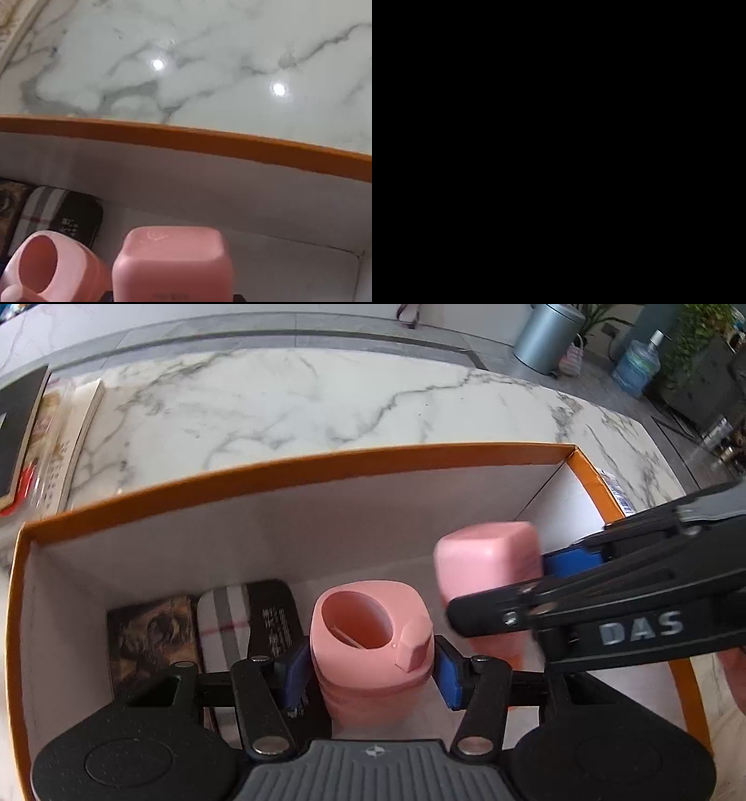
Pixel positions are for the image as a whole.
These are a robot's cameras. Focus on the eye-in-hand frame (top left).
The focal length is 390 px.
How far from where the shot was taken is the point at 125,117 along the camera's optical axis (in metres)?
0.310

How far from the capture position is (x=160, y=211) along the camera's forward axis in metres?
0.248

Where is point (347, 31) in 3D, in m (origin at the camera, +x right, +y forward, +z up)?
(0.134, 0.303, 0.104)

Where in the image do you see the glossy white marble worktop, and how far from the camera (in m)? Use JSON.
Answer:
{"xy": [279, 89], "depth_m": 0.289}

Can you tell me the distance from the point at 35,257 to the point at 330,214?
14.5 cm

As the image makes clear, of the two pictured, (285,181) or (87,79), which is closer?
(285,181)

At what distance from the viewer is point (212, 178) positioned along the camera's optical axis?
0.183 m

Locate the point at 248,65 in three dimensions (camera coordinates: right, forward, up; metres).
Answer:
(0.050, 0.307, 0.069)

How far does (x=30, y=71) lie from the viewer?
373 millimetres

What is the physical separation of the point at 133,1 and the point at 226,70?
0.144m

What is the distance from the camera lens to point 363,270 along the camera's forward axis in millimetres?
197

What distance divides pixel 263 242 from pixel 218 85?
0.130 m

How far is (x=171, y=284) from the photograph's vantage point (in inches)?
4.19

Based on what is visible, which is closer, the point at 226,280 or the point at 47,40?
the point at 226,280

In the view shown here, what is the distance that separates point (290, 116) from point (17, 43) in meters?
0.306

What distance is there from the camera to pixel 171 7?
0.364m

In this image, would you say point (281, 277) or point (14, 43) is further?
point (14, 43)

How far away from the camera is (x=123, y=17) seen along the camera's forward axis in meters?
0.376
